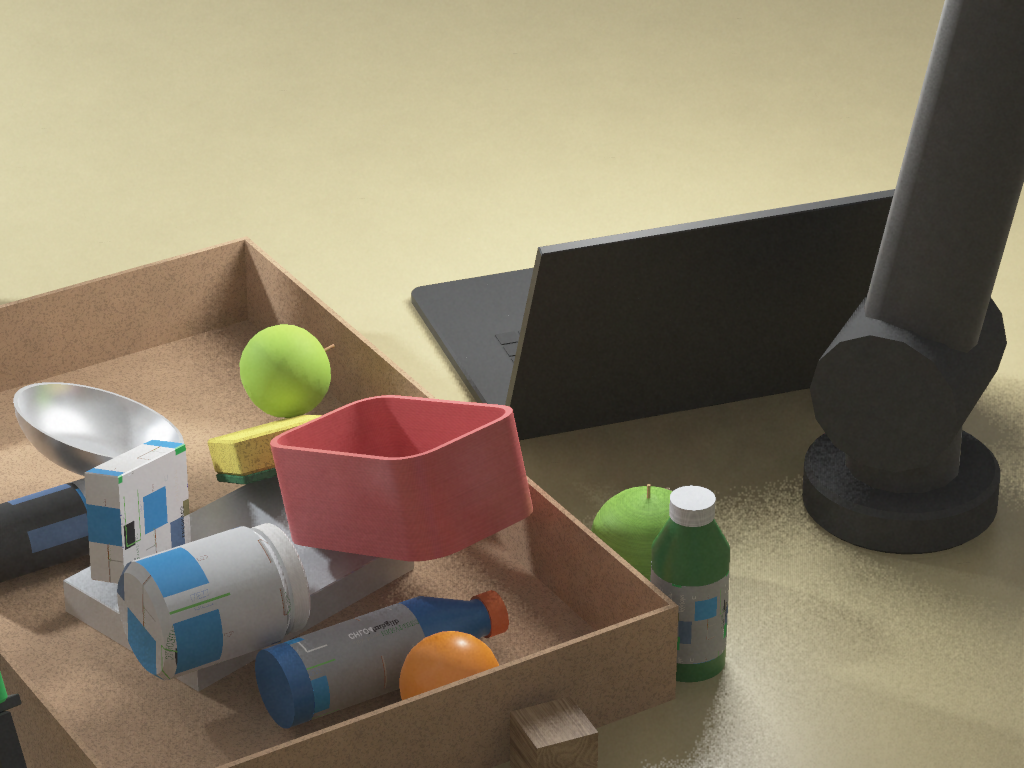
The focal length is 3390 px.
Q: what depth is the box at [136, 506] at
Don't use digits.
A: Seven feet.
Q: From this vantage point, how far off is pixel [382, 504]? Don't use digits.
A: Seven feet.
Q: What is the true 3D distance from the jar at [213, 599] to the bottle at [695, 581]? Don't use digits.
A: One foot.
Q: Need to know if pixel [647, 396] is further from the camera than the jar at [213, 599].
A: Yes.
Q: quick check: the bottle at [695, 581] or pixel [1021, 240] closer to cam?
A: The bottle at [695, 581].
Q: Are the camera and the bowl at [86, 424] separated by more than 10 feet?
A: No.
